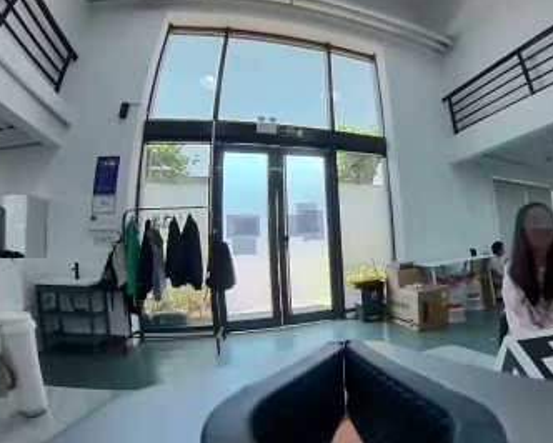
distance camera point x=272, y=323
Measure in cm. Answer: 313.8 centimetres, roughly.
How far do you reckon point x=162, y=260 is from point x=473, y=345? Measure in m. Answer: The distance is about 3.228 metres.
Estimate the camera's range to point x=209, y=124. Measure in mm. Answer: Depth: 3208 millimetres.
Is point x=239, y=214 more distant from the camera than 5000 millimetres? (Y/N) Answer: N.
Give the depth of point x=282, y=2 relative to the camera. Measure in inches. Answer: Point x=282, y=2 sits about 118.3 inches away.
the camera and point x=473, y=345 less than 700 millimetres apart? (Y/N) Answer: N.
